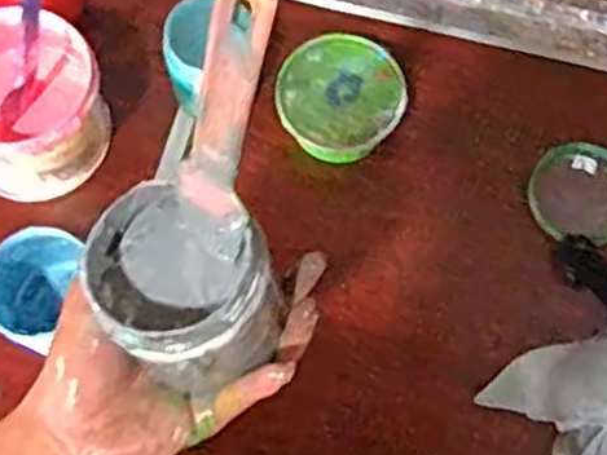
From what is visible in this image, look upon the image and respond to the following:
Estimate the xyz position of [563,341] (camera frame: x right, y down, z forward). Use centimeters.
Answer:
(22.9, 10.0, 79.1)

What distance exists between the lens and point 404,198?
833 millimetres

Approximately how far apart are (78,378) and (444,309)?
0.427m

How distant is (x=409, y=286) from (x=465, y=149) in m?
0.141

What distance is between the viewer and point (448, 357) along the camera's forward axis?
0.809 meters

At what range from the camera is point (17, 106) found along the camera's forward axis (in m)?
0.748

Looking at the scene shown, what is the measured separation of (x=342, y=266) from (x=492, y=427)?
19.1 centimetres

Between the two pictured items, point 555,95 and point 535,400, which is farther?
point 555,95

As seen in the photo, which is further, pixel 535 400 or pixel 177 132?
pixel 177 132

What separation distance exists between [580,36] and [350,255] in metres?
0.970

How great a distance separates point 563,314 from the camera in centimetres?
79.9

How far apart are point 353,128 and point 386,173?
0.217 feet

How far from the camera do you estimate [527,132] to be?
0.853 m

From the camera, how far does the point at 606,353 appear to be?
766mm

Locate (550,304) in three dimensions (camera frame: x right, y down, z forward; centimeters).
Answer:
(22.2, 6.9, 80.4)

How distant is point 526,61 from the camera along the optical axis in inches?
34.07

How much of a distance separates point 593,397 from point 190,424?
0.412 metres

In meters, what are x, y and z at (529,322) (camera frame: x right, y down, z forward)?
(0.202, 0.084, 0.803)

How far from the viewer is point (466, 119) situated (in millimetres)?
850

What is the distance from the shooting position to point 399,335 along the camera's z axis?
816 mm
